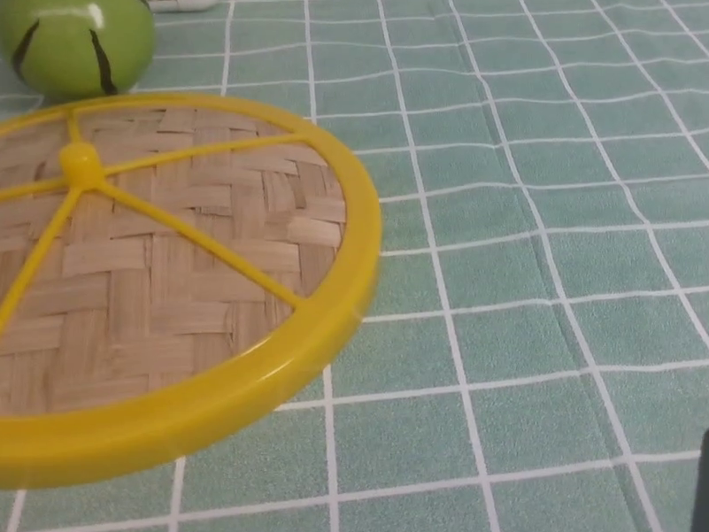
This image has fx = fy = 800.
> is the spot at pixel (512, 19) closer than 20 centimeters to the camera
no
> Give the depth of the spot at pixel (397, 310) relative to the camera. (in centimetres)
roughly 27.2 centimeters
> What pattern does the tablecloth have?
It has a grid of white lines.
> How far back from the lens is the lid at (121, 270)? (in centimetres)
roughly 26.3 centimeters
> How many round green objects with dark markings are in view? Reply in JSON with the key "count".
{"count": 1}
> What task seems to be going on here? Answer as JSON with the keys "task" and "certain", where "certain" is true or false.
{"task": "possibly handling the items on the table, but no clear action is visible", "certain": false}
